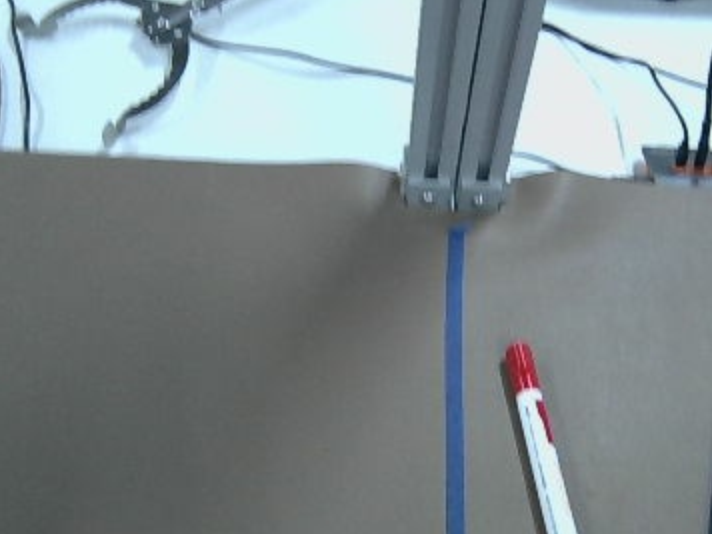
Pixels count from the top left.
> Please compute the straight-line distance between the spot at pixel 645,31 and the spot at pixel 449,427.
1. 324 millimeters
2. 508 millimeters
2.
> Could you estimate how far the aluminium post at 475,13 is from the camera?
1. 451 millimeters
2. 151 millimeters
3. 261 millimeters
1.
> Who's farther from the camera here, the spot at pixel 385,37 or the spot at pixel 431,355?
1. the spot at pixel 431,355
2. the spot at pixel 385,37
2.
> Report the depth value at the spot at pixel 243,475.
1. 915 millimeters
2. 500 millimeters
2.
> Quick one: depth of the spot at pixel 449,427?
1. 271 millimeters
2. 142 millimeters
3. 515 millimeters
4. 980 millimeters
3.
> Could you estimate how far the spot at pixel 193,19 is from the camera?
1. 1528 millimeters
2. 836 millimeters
2.
